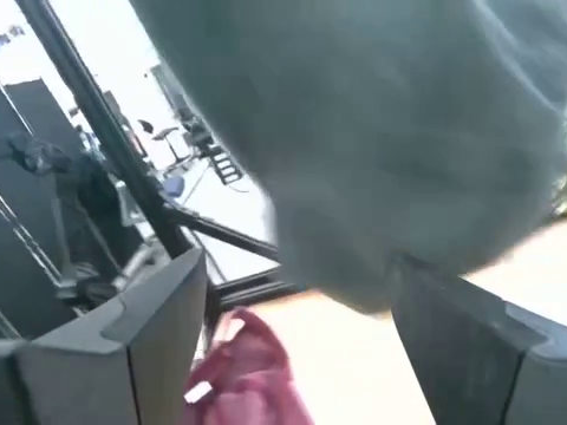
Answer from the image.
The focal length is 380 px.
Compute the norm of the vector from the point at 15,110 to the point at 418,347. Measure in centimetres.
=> 342.5 centimetres
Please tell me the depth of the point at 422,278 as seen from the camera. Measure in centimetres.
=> 8.9 centimetres
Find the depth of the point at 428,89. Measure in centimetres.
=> 10.0 centimetres
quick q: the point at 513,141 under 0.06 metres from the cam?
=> nope
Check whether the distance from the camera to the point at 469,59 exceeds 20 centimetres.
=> nope
